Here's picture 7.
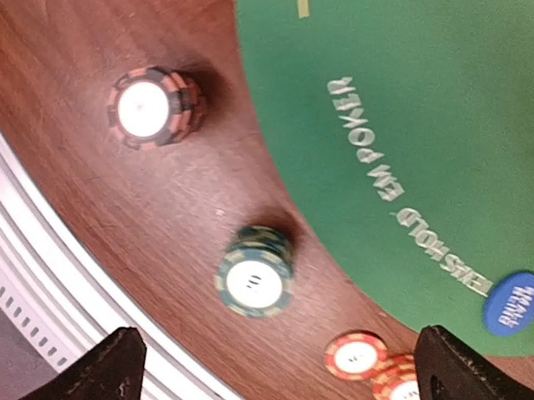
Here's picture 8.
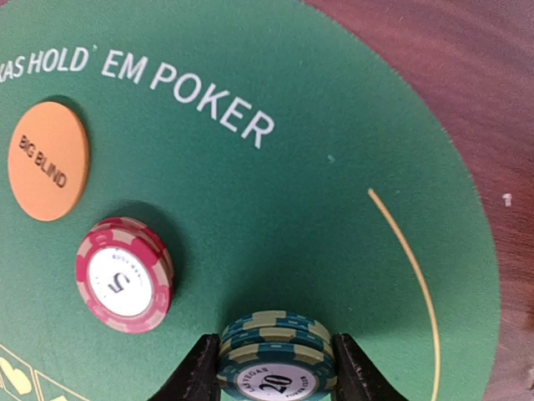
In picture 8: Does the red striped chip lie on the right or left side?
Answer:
left
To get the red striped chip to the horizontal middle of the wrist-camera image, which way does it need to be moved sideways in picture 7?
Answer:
left
